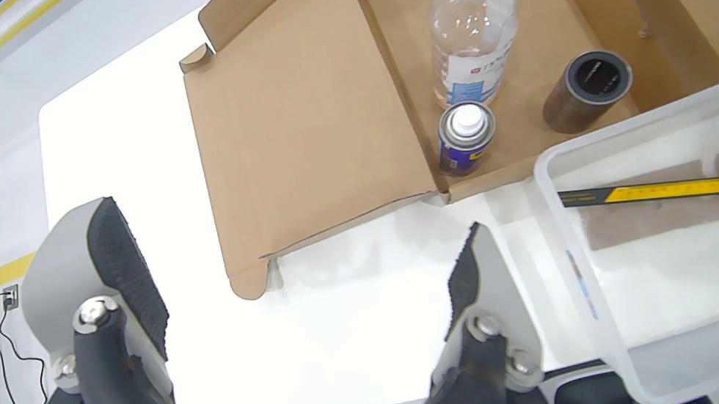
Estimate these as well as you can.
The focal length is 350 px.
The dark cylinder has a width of two inches.
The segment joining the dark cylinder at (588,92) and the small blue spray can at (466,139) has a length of five inches.
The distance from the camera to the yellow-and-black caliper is twelve inches.
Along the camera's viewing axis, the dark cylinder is twelve inches out.
